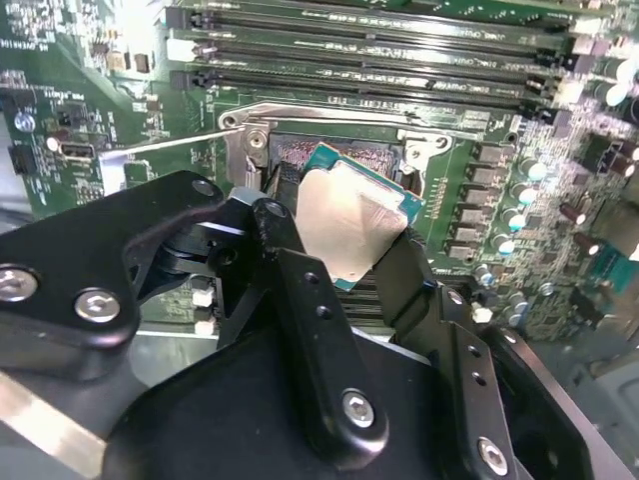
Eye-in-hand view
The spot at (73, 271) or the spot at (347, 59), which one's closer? The spot at (73, 271).
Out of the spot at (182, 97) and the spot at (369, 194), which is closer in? The spot at (369, 194).
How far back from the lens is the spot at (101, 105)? 16.7 cm.
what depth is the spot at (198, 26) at 14.1 cm.
